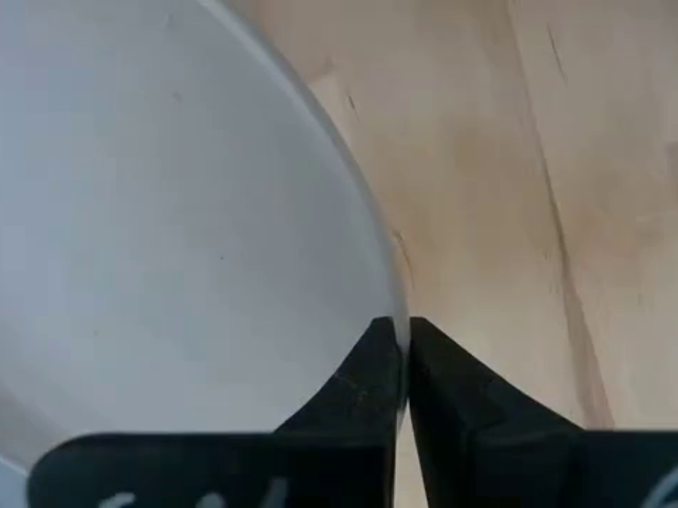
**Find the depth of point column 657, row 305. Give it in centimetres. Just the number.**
19.2

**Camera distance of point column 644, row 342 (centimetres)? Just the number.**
19.7

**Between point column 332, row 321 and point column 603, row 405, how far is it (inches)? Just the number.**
6.5

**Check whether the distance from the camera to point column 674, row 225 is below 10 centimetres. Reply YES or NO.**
NO

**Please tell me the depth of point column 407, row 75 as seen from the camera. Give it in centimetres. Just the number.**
23.0

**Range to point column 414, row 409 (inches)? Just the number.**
3.7

